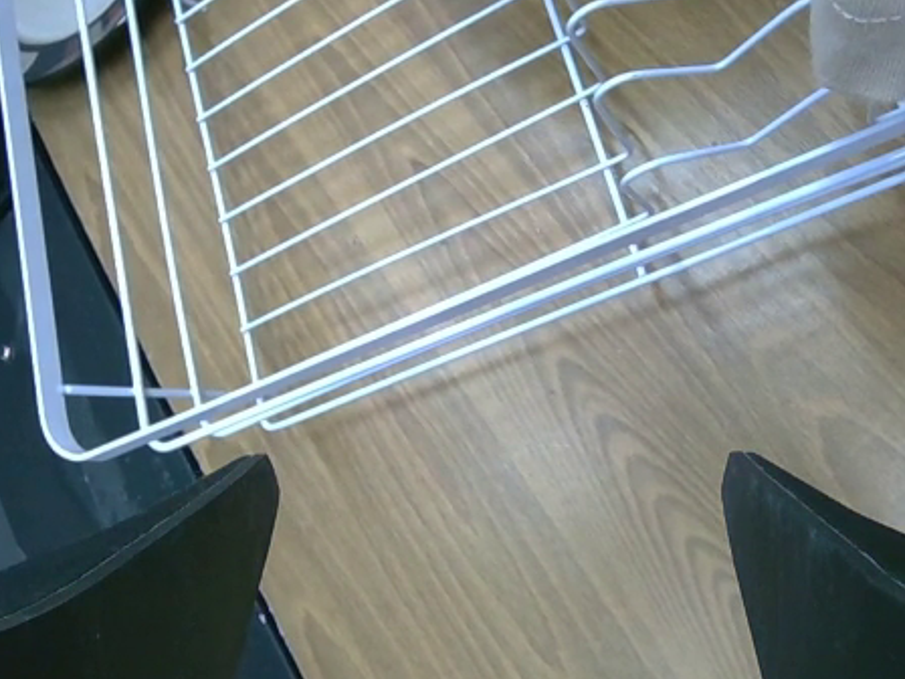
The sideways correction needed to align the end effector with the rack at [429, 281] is 3.7 cm to the left.
